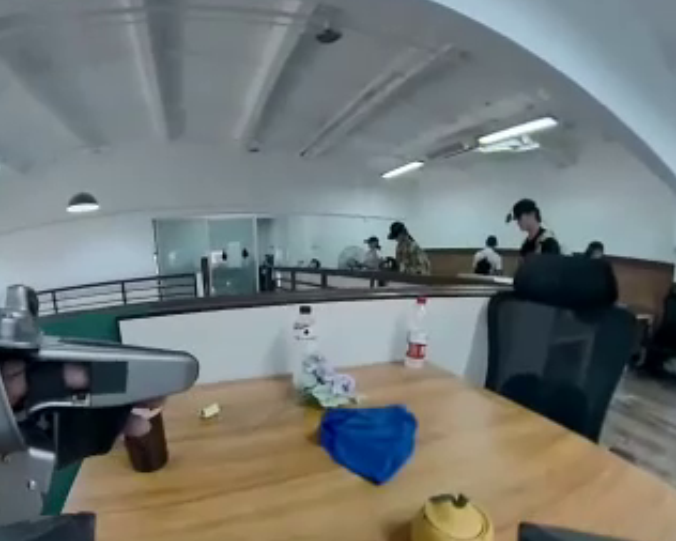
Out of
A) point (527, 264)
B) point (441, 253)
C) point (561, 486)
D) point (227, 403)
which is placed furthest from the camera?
point (441, 253)

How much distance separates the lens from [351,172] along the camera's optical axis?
6505mm

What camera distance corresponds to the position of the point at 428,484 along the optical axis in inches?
16.82

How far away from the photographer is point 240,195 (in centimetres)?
572.6

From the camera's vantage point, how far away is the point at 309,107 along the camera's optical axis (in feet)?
15.238

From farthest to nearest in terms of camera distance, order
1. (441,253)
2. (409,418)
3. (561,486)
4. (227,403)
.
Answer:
(441,253) > (227,403) > (409,418) > (561,486)

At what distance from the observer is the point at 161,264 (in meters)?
5.269

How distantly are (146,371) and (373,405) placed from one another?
25.18 inches

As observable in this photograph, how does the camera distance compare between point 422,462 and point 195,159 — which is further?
point 195,159

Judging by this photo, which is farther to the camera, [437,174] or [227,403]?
[437,174]

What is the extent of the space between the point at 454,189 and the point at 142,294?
18.948 feet

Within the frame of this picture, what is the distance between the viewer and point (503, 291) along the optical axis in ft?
3.871

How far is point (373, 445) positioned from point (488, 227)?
5350 mm

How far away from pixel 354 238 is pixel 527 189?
3.096m

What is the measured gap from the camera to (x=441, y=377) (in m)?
0.918

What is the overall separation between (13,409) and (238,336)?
749 mm

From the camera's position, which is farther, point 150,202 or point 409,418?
point 150,202

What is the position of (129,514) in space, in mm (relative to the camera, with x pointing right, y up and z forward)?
(-291, -324, 302)

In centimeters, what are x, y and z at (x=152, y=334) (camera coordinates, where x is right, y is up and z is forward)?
(-48.1, -14.7, 74.7)

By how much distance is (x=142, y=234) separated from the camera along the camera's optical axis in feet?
16.762

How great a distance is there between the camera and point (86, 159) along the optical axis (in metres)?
4.637

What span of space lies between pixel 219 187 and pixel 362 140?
254.3 centimetres

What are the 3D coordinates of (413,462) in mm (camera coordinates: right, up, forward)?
(141, -320, 485)
